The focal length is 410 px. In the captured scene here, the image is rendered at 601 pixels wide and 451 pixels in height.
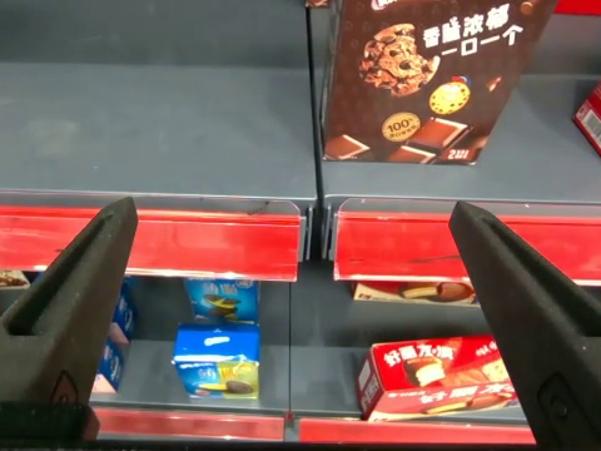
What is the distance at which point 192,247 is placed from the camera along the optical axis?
220 mm

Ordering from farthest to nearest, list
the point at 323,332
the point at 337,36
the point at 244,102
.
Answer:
the point at 323,332 > the point at 244,102 > the point at 337,36

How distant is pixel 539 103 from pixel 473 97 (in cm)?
10.8

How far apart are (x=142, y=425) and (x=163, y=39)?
1.440 ft

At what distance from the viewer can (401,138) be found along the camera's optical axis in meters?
0.227

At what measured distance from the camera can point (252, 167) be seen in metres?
0.235

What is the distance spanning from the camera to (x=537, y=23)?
0.597 ft

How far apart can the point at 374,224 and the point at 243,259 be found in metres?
0.073

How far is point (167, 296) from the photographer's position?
0.566 metres

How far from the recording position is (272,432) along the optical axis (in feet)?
1.674

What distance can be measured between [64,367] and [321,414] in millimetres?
492

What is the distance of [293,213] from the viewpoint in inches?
8.61

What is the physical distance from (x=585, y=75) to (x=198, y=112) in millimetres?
276

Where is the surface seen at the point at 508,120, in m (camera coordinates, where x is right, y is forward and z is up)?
(0.132, 0.272, 0.067)

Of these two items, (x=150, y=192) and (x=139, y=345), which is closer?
(x=150, y=192)

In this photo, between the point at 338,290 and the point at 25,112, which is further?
the point at 338,290

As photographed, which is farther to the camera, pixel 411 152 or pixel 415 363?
pixel 415 363

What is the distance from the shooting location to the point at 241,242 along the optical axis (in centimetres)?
22.0

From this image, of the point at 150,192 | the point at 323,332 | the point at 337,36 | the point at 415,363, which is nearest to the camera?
the point at 337,36

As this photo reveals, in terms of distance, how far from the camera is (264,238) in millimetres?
220

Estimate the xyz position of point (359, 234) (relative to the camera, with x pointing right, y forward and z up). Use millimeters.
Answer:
(31, 222, -5)

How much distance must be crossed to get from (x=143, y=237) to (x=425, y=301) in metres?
0.483

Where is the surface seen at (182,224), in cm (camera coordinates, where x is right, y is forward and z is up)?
(-6.3, 21.5, 0.0)
